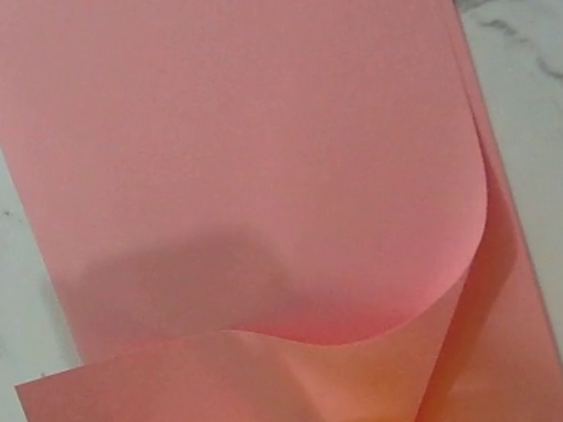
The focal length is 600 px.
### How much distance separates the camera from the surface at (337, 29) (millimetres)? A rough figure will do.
~73 millimetres

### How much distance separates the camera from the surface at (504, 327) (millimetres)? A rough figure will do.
~67 millimetres

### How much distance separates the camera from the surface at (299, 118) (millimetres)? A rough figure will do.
~79 millimetres

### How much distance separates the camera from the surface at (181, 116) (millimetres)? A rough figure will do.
~93 millimetres

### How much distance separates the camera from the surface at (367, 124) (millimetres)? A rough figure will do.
~73 millimetres

